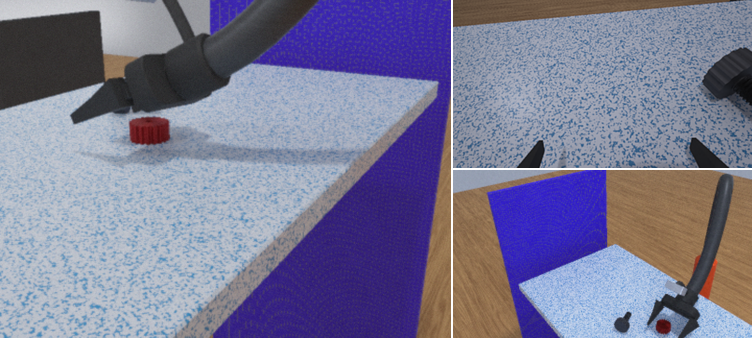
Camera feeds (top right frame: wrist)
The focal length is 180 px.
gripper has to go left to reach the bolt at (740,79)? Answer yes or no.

no

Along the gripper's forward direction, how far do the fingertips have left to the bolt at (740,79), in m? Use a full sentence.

The approach-axis offset between the TCP and the bolt at (740,79) is 0.037 m.

